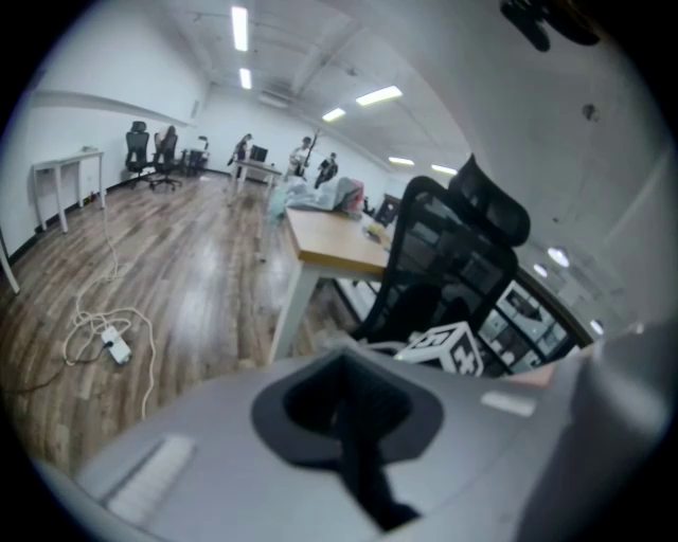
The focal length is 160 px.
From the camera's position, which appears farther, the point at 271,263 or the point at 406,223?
the point at 271,263

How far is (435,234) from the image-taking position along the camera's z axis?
373mm

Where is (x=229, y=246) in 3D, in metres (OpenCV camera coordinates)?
(-1.145, -0.263, 1.436)

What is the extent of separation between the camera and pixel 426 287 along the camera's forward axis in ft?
1.330

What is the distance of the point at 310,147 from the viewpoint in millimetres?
2497

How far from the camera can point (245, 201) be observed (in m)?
2.726

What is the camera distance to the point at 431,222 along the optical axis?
1.197 feet

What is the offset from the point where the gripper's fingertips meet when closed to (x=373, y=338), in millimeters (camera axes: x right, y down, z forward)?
(88, 141, 327)

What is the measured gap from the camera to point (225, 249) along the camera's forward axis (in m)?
1.359

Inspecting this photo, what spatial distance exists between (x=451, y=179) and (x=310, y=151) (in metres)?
3.126

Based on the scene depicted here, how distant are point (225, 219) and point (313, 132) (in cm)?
436.5

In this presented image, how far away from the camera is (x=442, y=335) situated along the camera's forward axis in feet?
0.515

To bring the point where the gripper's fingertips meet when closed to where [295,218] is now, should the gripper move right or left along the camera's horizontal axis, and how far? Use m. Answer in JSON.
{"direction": "left", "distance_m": 0.140}

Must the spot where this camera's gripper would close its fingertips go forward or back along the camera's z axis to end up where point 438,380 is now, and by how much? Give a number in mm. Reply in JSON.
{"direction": "back", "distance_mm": 55}

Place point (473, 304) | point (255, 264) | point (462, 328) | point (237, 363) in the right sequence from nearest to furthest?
point (462, 328) → point (473, 304) → point (237, 363) → point (255, 264)

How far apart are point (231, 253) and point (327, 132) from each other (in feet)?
16.410

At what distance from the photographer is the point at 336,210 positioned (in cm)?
83.2

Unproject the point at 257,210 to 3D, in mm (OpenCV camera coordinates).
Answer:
(-1503, -1123, 2605)

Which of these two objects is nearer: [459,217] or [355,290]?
[459,217]

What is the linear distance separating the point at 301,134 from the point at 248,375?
5973 millimetres

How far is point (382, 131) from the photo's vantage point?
3.481 meters

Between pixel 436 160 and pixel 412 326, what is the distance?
17.477ft

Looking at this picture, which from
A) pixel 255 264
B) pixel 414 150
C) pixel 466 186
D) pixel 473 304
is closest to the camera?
pixel 466 186

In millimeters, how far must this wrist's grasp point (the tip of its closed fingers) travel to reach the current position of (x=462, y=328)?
138

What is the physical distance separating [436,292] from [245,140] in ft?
16.745

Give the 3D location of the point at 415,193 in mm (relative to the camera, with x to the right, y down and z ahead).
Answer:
(184, -192, 344)

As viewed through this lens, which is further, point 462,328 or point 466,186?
point 466,186
